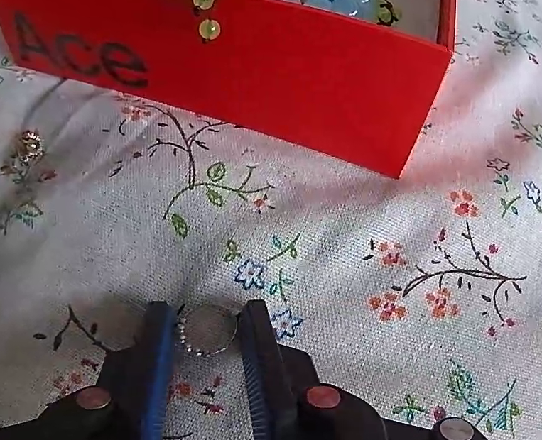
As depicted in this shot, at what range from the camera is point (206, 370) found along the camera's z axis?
0.112m

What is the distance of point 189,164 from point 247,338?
0.204 feet

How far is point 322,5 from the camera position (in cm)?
12.5

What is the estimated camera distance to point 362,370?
116 millimetres

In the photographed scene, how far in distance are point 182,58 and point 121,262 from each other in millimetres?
69

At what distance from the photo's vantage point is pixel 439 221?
0.138 m

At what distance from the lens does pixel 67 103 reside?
15.9 cm

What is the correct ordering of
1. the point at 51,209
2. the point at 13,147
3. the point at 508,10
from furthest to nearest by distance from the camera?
the point at 508,10 → the point at 13,147 → the point at 51,209

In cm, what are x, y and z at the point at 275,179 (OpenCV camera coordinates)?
(0.2, -1.3, 14.1)

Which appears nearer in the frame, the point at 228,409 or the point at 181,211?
the point at 228,409

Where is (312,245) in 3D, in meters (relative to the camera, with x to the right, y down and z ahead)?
(0.012, 0.008, 0.131)

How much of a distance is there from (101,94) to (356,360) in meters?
0.135

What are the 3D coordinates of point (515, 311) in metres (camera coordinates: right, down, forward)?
(0.082, 0.031, 0.128)

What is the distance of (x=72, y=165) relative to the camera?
140 mm

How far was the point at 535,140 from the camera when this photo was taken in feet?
0.536

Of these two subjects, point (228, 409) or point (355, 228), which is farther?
point (355, 228)

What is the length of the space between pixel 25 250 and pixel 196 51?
84 millimetres

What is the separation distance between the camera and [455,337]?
4.84 inches

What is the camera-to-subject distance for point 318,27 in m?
0.108

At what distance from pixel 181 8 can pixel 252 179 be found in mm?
58

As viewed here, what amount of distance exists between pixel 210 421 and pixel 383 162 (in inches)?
3.81

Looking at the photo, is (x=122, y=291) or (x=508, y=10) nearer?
(x=122, y=291)

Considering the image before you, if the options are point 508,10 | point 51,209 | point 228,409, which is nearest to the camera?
point 228,409
